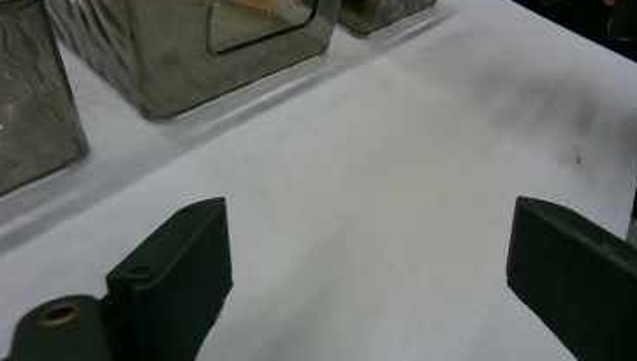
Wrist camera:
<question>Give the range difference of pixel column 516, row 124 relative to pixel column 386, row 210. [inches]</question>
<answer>3.4in</answer>
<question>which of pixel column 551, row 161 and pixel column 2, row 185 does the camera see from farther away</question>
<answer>Pixel column 551, row 161</answer>
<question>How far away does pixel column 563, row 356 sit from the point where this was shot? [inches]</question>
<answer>6.7in</answer>
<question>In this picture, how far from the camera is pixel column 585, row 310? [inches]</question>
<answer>2.7in</answer>
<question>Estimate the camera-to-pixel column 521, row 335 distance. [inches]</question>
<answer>6.8in</answer>
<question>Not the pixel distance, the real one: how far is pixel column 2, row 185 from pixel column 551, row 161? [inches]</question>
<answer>12.5in</answer>
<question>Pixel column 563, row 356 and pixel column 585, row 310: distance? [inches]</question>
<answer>5.2in</answer>
